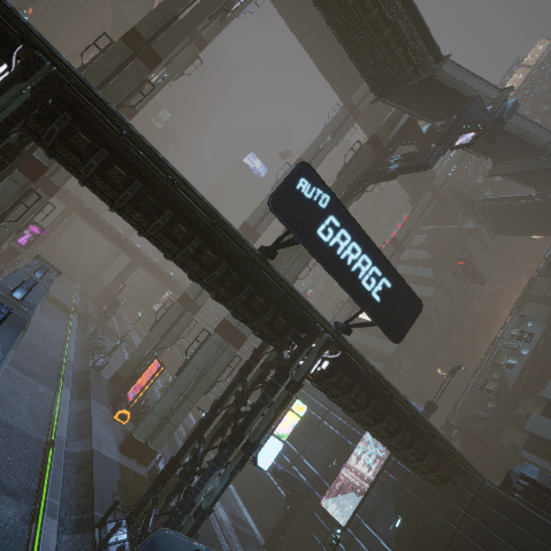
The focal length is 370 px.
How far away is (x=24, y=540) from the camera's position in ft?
44.0

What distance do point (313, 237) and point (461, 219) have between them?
46.5 meters

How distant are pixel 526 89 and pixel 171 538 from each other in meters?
81.3

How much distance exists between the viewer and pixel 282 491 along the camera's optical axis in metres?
28.4

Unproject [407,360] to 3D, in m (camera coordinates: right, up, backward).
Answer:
(16.26, -10.53, -46.86)

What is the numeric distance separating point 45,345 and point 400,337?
31051 millimetres

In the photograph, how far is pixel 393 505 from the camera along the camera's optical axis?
74.7ft

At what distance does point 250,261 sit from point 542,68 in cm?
7083

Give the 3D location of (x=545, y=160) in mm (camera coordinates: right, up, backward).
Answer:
(21475, 9214, -30224)

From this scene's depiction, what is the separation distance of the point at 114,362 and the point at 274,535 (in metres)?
23.3

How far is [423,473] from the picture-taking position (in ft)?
67.2

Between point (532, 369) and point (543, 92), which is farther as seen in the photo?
point (543, 92)

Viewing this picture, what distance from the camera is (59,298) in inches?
2066

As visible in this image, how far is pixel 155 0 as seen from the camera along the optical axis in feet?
164

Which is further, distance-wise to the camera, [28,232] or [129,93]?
[28,232]

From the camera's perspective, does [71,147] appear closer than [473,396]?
Yes

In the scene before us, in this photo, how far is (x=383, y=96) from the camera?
80.6 feet

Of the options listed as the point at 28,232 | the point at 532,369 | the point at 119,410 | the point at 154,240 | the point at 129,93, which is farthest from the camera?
the point at 28,232

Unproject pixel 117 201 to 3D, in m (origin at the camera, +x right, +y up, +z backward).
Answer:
(-5.15, 2.39, -11.66)

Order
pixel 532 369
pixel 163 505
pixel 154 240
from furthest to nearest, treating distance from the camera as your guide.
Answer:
1. pixel 532 369
2. pixel 163 505
3. pixel 154 240

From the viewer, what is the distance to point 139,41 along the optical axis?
20066 millimetres

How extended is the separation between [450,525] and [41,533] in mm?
19269

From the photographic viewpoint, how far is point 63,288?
62066 millimetres
